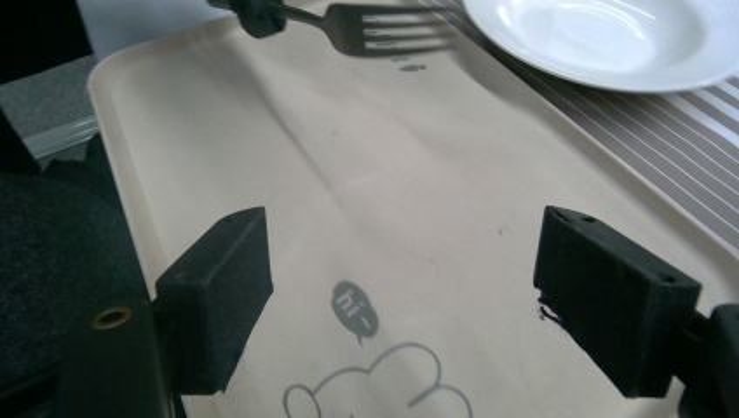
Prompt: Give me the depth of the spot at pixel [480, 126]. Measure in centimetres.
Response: ~26.0 cm.

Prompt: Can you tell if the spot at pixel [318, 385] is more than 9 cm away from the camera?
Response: Yes.

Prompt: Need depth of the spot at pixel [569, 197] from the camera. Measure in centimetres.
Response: ~22.8 cm.

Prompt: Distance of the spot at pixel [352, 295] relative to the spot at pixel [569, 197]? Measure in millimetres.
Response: ~143 mm.

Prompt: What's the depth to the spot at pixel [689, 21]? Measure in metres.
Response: ~0.287 m.

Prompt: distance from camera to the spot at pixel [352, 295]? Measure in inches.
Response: ~7.8 in.

